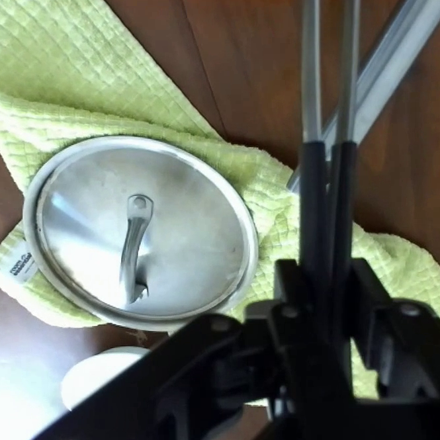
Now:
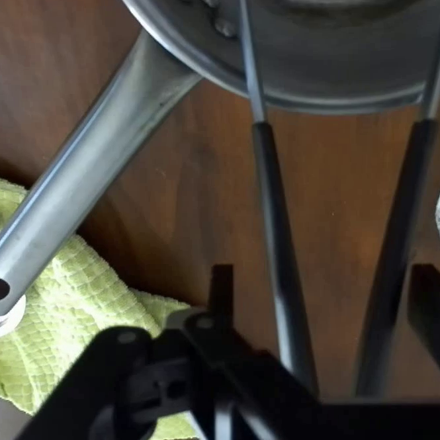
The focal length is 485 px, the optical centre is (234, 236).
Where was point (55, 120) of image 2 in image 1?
[289, 76]
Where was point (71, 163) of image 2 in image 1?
[401, 39]
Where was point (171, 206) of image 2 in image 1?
[384, 134]
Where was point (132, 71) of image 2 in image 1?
out of view
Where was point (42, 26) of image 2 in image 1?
out of view
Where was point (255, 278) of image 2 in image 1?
out of view
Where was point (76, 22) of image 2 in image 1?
out of view
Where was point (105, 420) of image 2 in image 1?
on the gripper
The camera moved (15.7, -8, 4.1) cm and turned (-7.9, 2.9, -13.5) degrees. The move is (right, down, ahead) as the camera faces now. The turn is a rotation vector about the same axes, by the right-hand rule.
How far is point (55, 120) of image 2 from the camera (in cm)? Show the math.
Same point in image 1: (289, 76)
Lens distortion: small
Without the rotation = (289, 76) rotated by (7.9, -2.9, 13.5) degrees = (312, 15)
Disparity in x = 312 - 55 = 257 px
Pixels from centre = 312 - 234 = 78 px
Depth = (focal length * move right - pixels from centre * move ahead) / disparity = (485 * 15.7 - 78 * 4.1) / 257 = (7614.5 - 319.8) / 257 = 7294.7 / 257 = 28.4 cm
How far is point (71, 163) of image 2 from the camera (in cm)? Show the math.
Same point in image 1: (401, 39)
Lens distortion: small
Without the rotation = (401, 39) rotated by (7.9, -2.9, 13.5) degrees = (434, 6)
Disparity in x = 434 - 71 = 363 px
Pixels from centre = 434 - 234 = 200 px
Depth = (focal length * move right - pixels from centre * move ahead) / disparity = (485 * 15.7 - 200 * 4.1) / 363 = (7614.5 - 820) / 363 = 6794.5 / 363 = 18.7 cm
